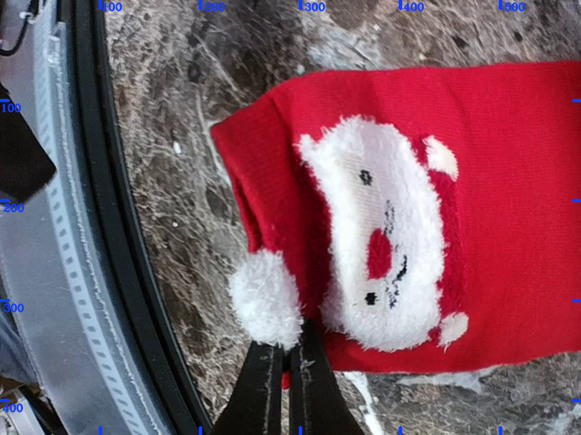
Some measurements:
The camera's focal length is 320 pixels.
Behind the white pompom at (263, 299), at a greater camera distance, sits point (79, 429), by twenty-seven centimetres.
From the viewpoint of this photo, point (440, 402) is nine centimetres away.
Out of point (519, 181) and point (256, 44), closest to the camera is point (519, 181).
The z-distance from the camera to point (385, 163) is eight centimetres.
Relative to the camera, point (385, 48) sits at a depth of eight centimetres.
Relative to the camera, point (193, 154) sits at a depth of thirteen centimetres.
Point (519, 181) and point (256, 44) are nine centimetres apart.
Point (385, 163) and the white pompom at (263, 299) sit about four centimetres from each other.
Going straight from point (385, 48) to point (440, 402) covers twelve centimetres.
